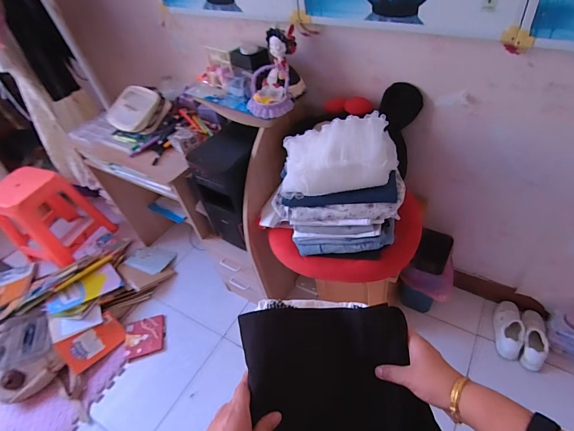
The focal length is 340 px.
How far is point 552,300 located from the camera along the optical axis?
1256mm

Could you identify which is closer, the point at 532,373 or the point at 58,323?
the point at 532,373

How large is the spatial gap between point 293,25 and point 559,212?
3.634ft

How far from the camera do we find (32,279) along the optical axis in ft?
6.989

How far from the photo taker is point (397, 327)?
46.0 cm

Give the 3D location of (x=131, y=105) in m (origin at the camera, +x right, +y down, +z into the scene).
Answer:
(-0.632, -0.456, 1.473)

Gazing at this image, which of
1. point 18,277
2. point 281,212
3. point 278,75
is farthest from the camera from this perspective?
point 18,277

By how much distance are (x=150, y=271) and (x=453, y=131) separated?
1.683m

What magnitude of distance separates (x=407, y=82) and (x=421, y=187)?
43.7cm

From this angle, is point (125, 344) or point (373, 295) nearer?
point (373, 295)

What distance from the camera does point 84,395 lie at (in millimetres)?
1593

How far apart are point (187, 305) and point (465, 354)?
137.3 centimetres

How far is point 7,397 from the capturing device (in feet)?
5.292

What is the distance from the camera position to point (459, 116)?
40.85 inches

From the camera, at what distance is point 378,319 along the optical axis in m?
0.476

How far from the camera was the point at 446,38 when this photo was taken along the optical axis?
0.915 metres

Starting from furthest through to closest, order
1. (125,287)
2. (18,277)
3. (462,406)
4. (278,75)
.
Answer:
(18,277) > (125,287) > (278,75) > (462,406)

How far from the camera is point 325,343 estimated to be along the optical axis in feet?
1.613

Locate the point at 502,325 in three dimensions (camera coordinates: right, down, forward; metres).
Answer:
(0.946, 0.482, 1.379)

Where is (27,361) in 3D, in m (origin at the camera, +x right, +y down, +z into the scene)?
(-1.143, 0.652, 1.642)

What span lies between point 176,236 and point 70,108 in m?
0.903

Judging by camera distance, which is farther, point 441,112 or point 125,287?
point 125,287

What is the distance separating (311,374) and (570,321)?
51.89 inches
